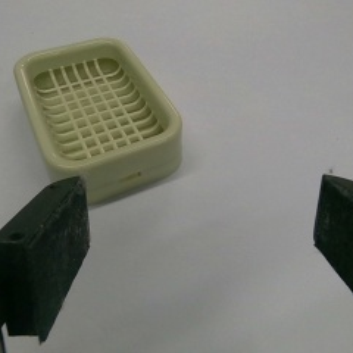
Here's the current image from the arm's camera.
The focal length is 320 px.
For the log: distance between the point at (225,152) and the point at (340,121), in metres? about 0.100 m
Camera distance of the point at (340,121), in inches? about 9.8 in
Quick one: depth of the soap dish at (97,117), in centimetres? about 21.4 cm
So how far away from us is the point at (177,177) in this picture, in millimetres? about 208 mm
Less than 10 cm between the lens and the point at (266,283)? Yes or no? no
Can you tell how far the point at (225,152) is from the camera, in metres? about 0.223 m
